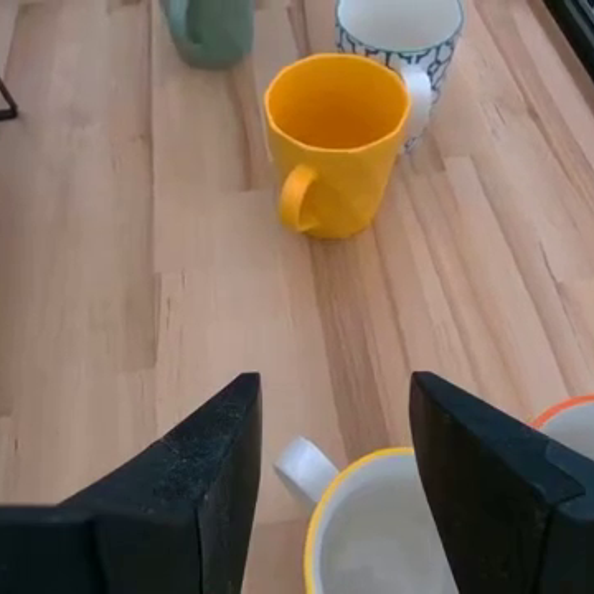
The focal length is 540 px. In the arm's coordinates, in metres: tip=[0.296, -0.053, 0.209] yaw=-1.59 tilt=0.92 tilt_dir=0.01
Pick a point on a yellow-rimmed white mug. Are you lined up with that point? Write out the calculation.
Yellow-rimmed white mug: at (373, 551)
Going straight down, the gripper lands at: (333, 503)
Gap right in the image ≈ 0.020 m
Gap up in the image ≈ -0.010 m
Image right, in the arm's axes = (cos(yaw), sin(yaw)) = (cos(-1.59), sin(-1.59)) = (-0.019, -1.000)
Image up, in the arm's axes = (-sin(yaw), cos(yaw)) = (1.000, -0.019)
Move = gap right × image right + gap up × image up = 0.020 × (-0.019, -1.000) + (-0.010) × (1.000, -0.019) = (-0.010, -0.020) m
Target = tip + move = (0.296, -0.053) + (-0.010, -0.020) = (0.286, -0.073) m
Distance to move = √((-0.010)² + (-0.020)²) = 0.022 m
Lined up (within 0.02 m)? 0.022 ≥ 0.02, so no
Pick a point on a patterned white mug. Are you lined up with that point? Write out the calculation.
Patterned white mug: at (400, 32)
Going straight down, the gripper lands at: (333, 503)
Gap right in the image ≈ 0.053 m
Gap up in the image ≈ 0.297 m
Image right, in the arm's axes = (cos(yaw), sin(yaw)) = (cos(-1.59), sin(-1.59)) = (-0.019, -1.000)
Image up, in the arm's axes = (-sin(yaw), cos(yaw)) = (1.000, -0.019)
Move = gap right × image right + gap up × image up = 0.053 × (-0.019, -1.000) + 0.297 × (1.000, -0.019) = (0.296, -0.059) m
Target = tip + move = (0.296, -0.053) + (0.296, -0.059) = (0.592, -0.112) m
Distance to move = √(0.296² + (-0.059)²) = 0.302 m
Lined up (within 0.02 m)? 0.302 ≥ 0.02, so no
